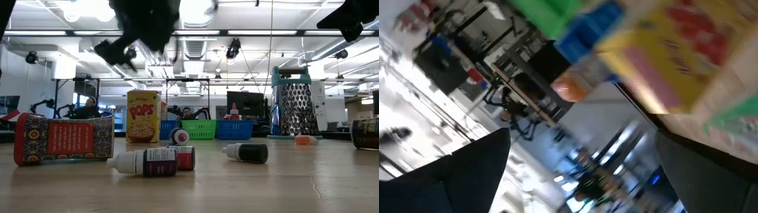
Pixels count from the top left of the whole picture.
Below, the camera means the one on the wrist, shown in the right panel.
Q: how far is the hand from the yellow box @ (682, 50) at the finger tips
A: 3.6 in.
